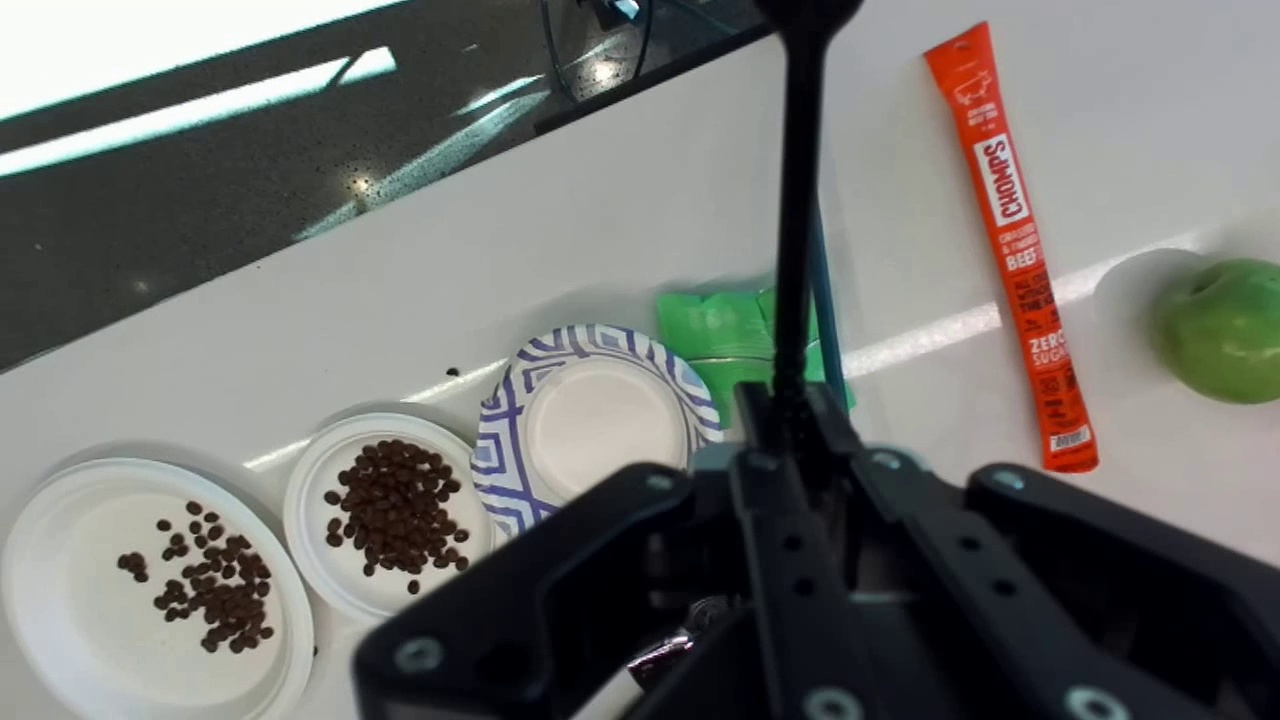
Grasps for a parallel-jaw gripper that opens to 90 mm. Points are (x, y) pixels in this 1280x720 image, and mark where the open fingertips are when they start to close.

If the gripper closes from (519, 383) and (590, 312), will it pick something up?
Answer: No

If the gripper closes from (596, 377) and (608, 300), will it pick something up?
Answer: Yes

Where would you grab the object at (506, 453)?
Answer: [[545, 310], [574, 379]]

